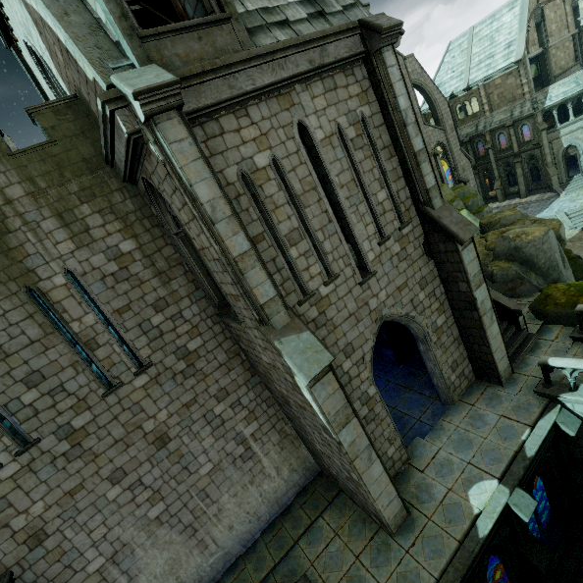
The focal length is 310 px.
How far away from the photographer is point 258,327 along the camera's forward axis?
7460mm

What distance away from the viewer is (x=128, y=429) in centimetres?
943

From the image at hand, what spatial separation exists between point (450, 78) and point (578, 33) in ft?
51.8

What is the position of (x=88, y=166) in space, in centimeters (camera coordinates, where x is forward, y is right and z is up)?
(881, -559, 345)

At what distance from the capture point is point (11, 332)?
816 centimetres

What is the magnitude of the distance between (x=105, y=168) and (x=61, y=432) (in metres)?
7.44

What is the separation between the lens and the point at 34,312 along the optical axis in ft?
27.5

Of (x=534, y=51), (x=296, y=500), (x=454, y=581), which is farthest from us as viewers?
(x=534, y=51)

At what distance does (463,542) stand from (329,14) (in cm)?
1437

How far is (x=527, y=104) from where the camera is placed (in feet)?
112

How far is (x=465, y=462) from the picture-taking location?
9842 mm

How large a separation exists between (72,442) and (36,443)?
782 millimetres

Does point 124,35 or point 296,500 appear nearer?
point 124,35

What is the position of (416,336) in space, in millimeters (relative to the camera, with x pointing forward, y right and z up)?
(11023, 4434, -1588)

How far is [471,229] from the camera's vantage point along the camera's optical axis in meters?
9.81

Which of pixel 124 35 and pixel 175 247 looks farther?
pixel 175 247

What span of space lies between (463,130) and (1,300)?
160ft

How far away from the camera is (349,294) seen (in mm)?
9140

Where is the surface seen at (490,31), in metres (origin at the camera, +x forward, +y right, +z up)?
(35.93, 22.90, 29.86)

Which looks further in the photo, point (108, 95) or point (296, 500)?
point (296, 500)

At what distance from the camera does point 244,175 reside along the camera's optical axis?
7.50 m

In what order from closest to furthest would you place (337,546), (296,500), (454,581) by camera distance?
(454,581), (337,546), (296,500)

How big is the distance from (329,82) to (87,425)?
11626 millimetres
